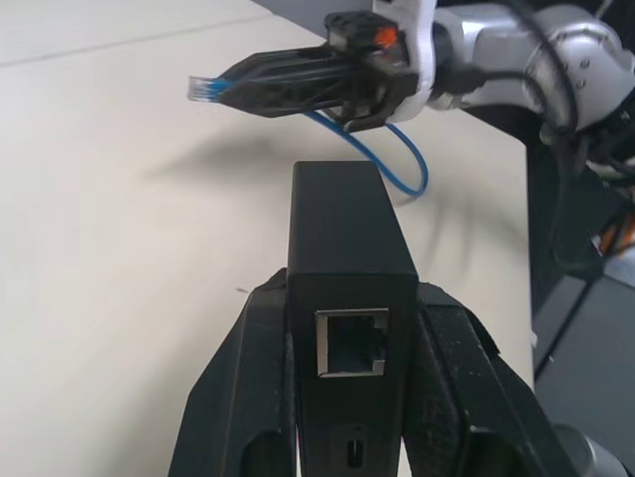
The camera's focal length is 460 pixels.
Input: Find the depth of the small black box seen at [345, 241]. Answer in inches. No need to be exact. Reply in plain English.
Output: In camera coordinates, the small black box seen at [345, 241] has a depth of 3 in.
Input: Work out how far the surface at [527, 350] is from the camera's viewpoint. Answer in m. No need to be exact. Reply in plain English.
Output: In camera coordinates, the surface at [527, 350] has a depth of 0.28 m.
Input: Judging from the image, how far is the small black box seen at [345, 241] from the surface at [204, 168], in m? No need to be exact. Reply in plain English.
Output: From the small black box seen at [345, 241] to the surface at [204, 168] it is 0.23 m.
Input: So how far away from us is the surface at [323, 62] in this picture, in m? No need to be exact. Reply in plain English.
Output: The camera is separated from the surface at [323, 62] by 0.25 m.
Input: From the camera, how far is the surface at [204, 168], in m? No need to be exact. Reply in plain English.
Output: The z-distance from the camera to the surface at [204, 168] is 0.29 m.
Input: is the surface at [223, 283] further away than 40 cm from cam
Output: No.
